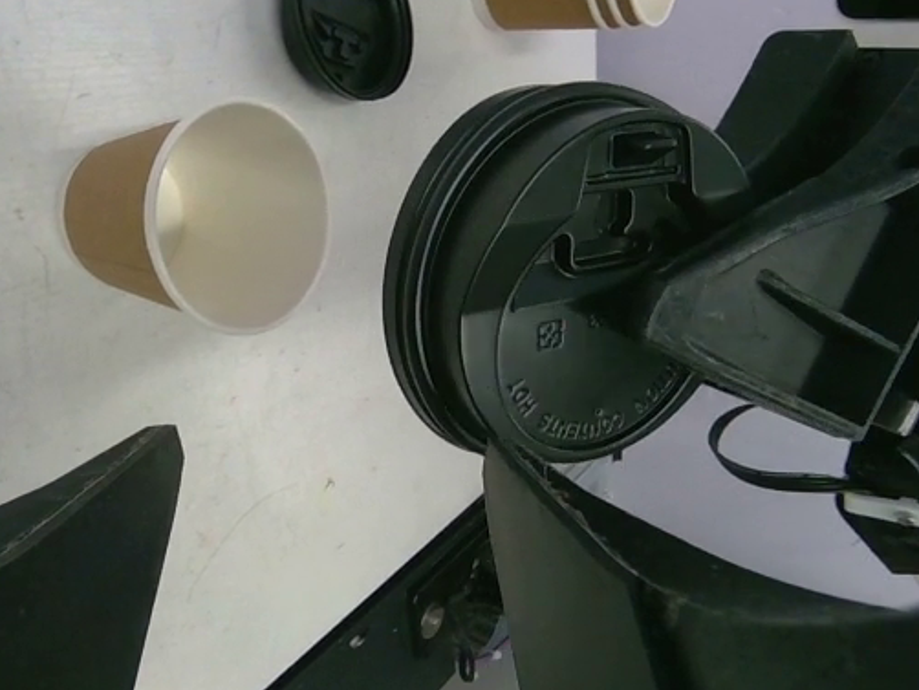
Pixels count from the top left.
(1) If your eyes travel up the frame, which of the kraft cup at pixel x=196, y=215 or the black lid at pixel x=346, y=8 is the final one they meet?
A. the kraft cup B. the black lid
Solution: B. the black lid
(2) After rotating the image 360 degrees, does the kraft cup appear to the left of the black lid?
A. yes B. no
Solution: A. yes
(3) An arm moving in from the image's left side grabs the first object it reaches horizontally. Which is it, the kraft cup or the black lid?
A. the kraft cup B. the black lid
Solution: A. the kraft cup
